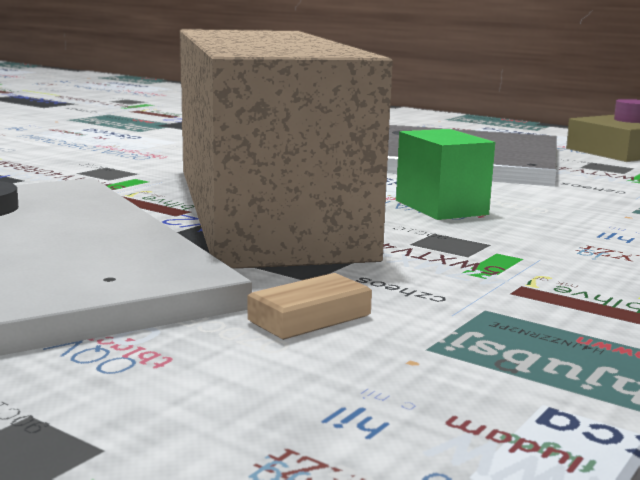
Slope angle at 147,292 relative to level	1°
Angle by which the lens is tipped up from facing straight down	73°
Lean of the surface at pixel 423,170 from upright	0°
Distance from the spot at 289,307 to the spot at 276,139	3 inches
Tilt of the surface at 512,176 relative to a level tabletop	90°
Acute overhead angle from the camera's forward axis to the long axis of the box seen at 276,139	13°
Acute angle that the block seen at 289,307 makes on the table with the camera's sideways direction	39°
